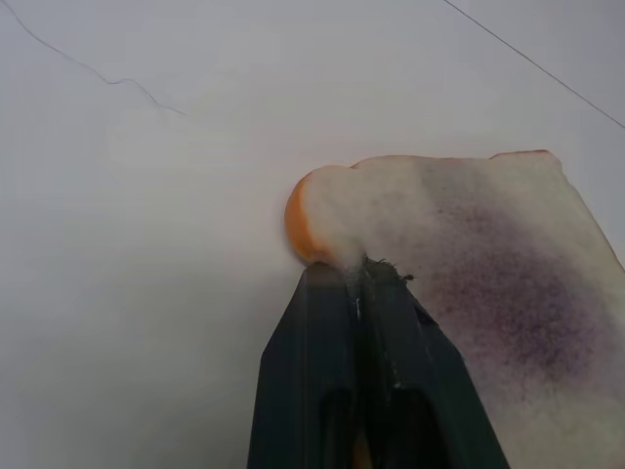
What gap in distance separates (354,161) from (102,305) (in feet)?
0.277

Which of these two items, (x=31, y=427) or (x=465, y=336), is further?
(x=465, y=336)

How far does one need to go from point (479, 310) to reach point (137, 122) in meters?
0.107

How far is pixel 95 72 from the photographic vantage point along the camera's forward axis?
114 millimetres

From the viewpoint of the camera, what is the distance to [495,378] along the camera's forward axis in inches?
3.65

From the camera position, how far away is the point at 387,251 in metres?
0.100

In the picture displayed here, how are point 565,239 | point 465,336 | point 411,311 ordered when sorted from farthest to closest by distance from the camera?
point 565,239 > point 465,336 > point 411,311

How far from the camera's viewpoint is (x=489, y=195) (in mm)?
118

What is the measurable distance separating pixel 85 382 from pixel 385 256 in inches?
2.86

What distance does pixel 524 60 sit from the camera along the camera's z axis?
0.754ft

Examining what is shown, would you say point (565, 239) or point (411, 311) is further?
point (565, 239)

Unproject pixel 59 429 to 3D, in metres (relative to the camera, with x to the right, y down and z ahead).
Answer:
(-0.049, 0.038, 0.074)

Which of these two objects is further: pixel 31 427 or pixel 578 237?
pixel 578 237

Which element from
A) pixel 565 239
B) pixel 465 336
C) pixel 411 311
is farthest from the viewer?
pixel 565 239

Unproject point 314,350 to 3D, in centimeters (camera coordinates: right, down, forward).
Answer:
(0.1, 1.9, 6.3)

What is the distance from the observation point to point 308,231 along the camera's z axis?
9.9cm

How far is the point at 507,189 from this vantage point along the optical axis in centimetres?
12.2

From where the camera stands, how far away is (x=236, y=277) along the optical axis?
0.315 feet

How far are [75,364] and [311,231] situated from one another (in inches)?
2.34

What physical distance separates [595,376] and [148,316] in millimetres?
117

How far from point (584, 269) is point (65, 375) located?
14.1 centimetres

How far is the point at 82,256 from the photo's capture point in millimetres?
90

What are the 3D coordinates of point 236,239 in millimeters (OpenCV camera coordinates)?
(-19, 1, 101)
